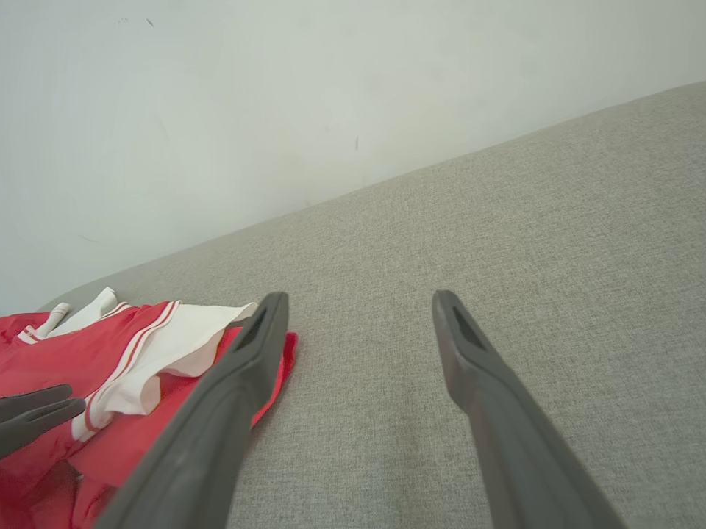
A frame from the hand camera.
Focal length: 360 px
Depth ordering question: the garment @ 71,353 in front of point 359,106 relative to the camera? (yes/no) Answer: Yes.
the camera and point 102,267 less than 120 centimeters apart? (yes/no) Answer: Yes.
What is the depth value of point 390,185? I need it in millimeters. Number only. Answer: 390
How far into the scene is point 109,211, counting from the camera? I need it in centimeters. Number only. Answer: 64.8
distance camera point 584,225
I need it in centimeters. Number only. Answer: 23.0
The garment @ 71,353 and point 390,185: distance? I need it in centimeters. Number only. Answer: 33.8
